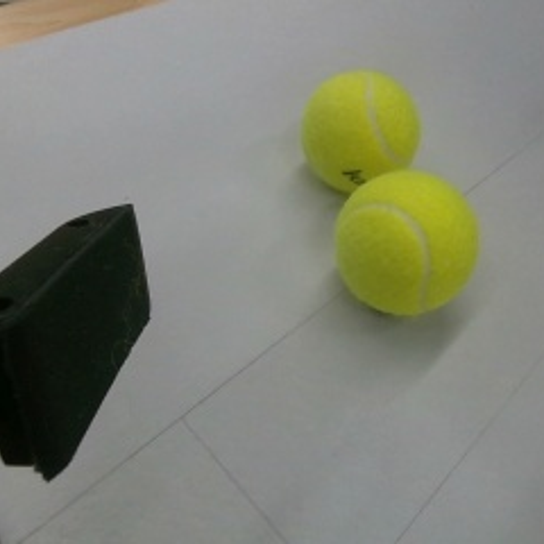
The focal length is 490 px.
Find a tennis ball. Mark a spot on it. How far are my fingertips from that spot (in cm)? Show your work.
Where the fingertips would meet: at (352, 250), depth ≈ 10.8 cm
Tennis ball: at (406, 227), depth ≈ 20.0 cm
Forward = object depth − fingertip depth = 20.0 − 10.8 = 9.2 cm
Right of the fingertips ≈ 2.6 cm
Down from the fingertips ≈ -1.3 cm
Distance = √(forward² + right² + down²) = √(9.2² + 2.6² + (-1.3)²) = 9.6 cm
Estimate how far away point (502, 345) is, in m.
0.242
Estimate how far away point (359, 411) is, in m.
0.212
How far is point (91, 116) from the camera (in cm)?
30.6
